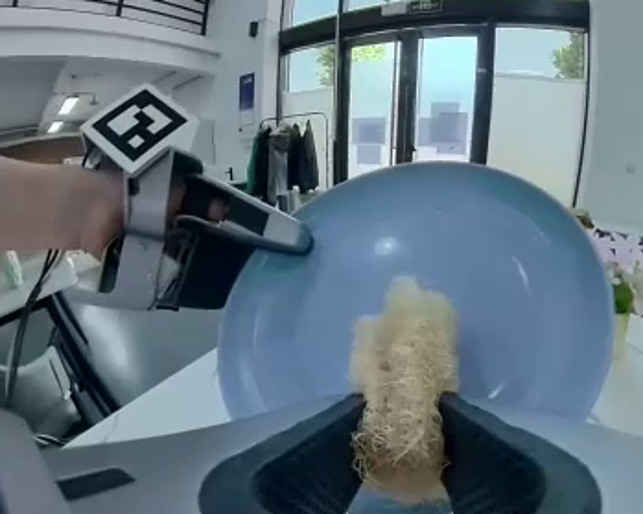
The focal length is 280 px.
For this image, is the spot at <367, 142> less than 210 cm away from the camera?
No.
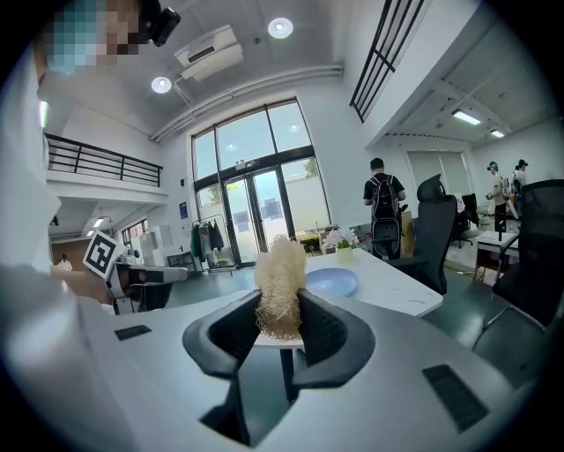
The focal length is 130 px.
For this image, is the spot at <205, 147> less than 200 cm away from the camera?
No.
